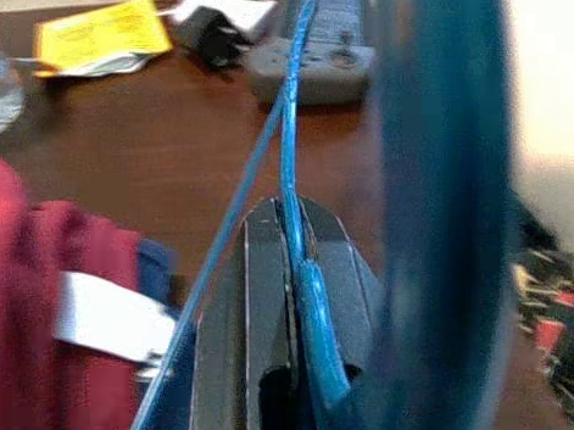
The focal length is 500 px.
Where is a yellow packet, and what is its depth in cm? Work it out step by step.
Position in the image: (73, 43)
Edge pixels: (36, 56), (162, 24)
Span in pixels = √((162 − 36)² + (56 − 24)²) = 130 px
Physical span ≈ 12.9 cm
Distance from the camera = focal length × physical span ÷ span in pixels = 500 × 12.9 ÷ 130 = 49.6 cm
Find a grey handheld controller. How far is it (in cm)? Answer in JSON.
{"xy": [339, 52], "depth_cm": 37.9}
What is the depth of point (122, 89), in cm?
43.9
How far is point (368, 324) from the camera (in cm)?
6.6
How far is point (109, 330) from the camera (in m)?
0.176
